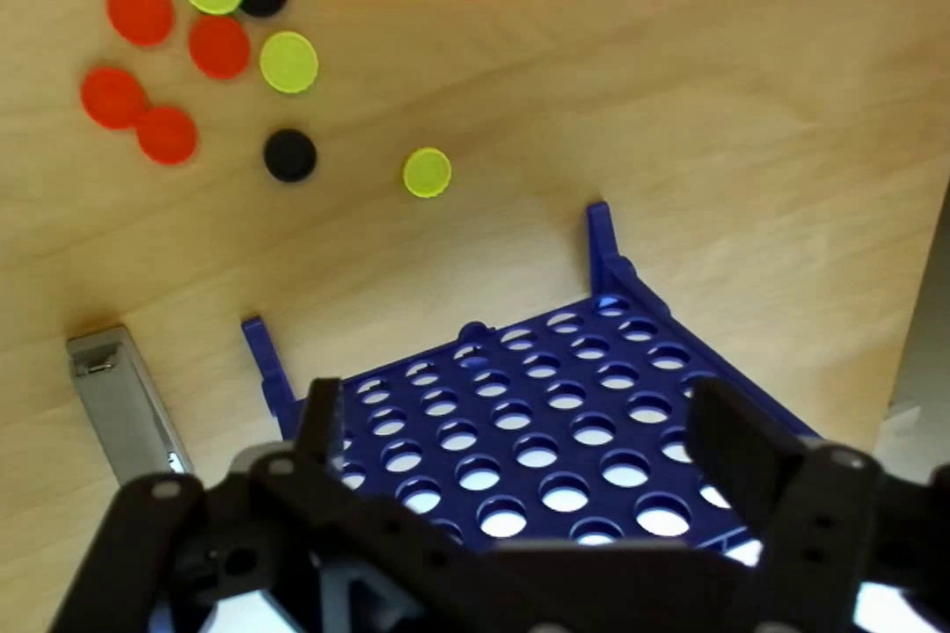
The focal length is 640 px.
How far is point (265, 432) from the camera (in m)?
0.508
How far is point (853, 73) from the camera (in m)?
0.482
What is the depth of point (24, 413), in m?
0.438
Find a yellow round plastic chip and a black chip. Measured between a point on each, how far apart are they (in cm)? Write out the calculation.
Yellow round plastic chip: pixel (427, 172), depth ≈ 42.4 cm
Black chip: pixel (290, 150), depth ≈ 38.9 cm
Difference in the image plane ≈ 8.4 cm
Depth difference = 42.4 - 38.9 = 3.5 cm
Distance = √(difference in the image plane² + depth difference²) = √(8.4² + 3.5²) = 9.1 cm
